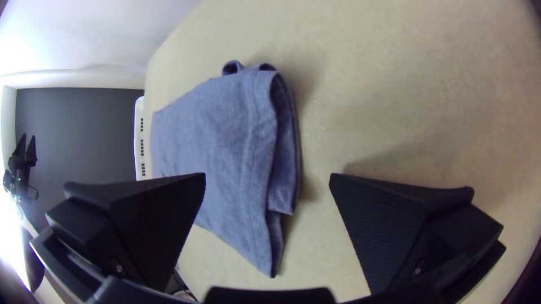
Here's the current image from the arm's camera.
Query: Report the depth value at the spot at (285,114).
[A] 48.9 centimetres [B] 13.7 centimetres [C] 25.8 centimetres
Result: [B] 13.7 centimetres
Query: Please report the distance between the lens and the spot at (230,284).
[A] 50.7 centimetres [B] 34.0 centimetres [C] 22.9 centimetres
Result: [C] 22.9 centimetres
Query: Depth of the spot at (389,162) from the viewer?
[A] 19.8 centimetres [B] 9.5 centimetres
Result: [B] 9.5 centimetres
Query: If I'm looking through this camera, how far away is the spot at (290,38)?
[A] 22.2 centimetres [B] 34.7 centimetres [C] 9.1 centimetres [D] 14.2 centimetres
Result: [D] 14.2 centimetres
